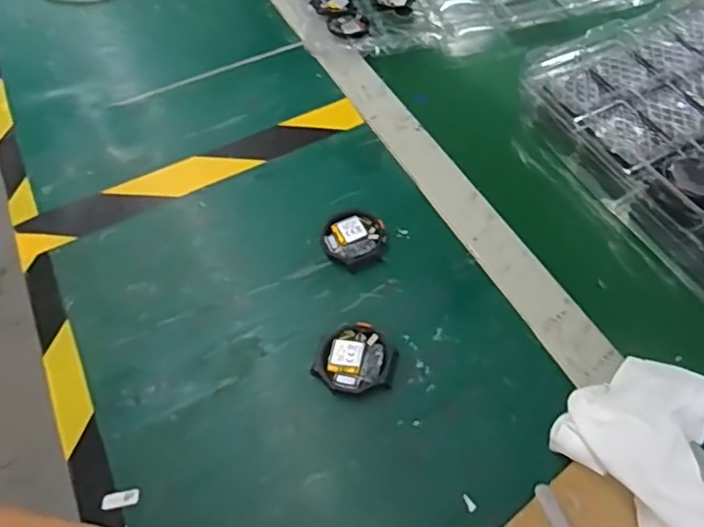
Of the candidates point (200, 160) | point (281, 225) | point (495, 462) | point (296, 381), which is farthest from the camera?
point (200, 160)

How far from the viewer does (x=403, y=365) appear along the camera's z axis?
41.9 centimetres

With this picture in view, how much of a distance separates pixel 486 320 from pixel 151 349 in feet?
0.777

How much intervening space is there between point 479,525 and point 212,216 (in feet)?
1.002

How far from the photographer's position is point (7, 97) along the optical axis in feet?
2.003

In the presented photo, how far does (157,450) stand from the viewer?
1.338 ft

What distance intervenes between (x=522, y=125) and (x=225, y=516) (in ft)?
1.372

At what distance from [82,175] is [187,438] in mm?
262

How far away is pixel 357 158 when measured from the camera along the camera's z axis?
0.527 m

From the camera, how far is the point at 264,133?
55.7cm

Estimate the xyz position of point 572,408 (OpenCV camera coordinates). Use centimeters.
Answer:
(14.0, 8.9, 36.9)

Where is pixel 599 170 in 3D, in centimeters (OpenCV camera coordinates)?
(22.4, -8.4, 50.4)

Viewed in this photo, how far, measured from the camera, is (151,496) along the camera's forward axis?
0.394 metres

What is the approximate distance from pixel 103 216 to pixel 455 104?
0.339 metres

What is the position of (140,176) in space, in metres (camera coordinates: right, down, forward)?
(-0.178, -0.078, 0.540)

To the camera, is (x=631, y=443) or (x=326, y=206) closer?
(x=631, y=443)

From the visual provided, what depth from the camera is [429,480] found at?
1.244 ft

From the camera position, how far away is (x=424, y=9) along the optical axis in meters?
0.648

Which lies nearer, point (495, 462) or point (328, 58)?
point (495, 462)

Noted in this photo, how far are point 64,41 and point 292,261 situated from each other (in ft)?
1.329

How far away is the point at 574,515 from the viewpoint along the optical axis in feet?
1.135

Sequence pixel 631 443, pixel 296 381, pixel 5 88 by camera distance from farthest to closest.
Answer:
1. pixel 5 88
2. pixel 296 381
3. pixel 631 443

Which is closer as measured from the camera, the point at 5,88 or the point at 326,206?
the point at 326,206
